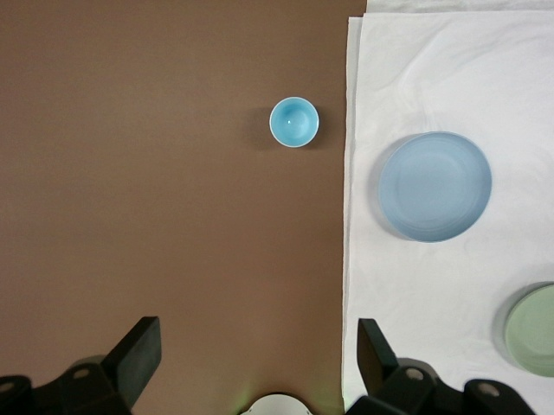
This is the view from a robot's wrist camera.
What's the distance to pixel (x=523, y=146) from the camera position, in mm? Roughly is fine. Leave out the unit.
588
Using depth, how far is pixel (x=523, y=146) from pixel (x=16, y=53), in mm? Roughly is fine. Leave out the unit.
916
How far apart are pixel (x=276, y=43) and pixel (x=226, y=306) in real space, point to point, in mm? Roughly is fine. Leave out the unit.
502
